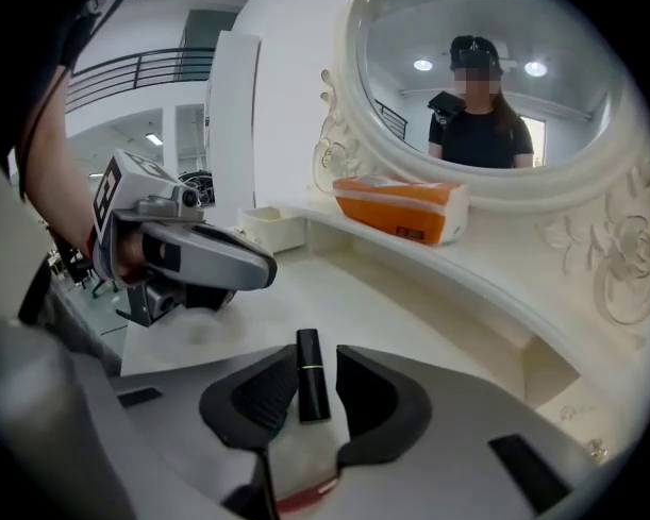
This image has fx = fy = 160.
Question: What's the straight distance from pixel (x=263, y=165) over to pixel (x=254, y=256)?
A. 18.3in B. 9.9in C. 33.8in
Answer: C. 33.8in

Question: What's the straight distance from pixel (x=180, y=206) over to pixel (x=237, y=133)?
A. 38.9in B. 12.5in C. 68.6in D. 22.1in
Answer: A. 38.9in

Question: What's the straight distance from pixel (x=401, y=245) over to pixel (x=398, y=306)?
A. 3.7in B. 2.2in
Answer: A. 3.7in

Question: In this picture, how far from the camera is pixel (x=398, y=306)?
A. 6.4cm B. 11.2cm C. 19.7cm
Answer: C. 19.7cm

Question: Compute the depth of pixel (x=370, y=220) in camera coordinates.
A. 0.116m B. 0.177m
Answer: B. 0.177m

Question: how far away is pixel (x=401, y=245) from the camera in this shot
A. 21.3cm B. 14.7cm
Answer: B. 14.7cm

